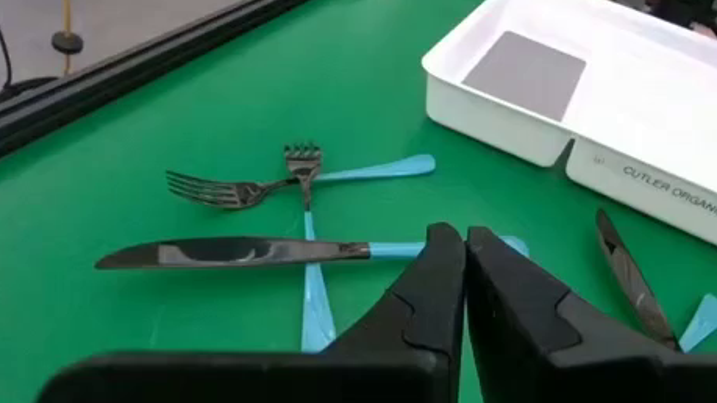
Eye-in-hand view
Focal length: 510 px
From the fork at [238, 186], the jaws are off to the right as seen in the photo.
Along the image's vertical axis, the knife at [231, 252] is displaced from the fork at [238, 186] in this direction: down.
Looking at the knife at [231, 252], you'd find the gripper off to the right in this shot.
